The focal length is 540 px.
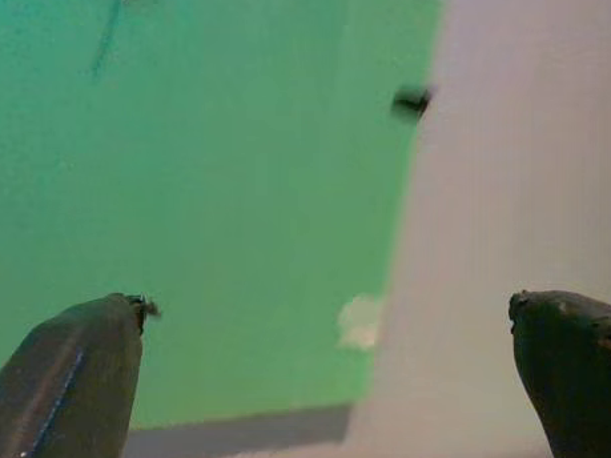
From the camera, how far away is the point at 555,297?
91 mm

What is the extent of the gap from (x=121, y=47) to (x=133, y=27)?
0.010m

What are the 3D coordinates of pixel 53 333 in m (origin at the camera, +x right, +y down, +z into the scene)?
(-0.035, 0.014, 0.073)

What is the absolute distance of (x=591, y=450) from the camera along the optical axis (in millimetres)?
77

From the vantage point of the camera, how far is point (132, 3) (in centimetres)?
24.0

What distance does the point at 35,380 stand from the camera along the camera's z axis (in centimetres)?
6.4

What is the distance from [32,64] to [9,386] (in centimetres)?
20.8

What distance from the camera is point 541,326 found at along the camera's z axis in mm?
91

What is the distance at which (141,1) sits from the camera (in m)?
0.241

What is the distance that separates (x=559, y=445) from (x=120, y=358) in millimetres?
71

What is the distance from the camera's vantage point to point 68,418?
2.51 inches

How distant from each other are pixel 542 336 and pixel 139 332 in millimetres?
70

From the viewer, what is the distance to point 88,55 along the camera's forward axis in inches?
9.40

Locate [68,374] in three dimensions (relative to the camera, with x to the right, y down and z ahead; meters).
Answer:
(-0.030, 0.018, 0.066)

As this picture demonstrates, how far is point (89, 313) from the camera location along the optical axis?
0.262ft

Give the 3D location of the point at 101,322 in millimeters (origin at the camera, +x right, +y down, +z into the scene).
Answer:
(-30, 14, 78)

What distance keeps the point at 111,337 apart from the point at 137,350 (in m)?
0.017
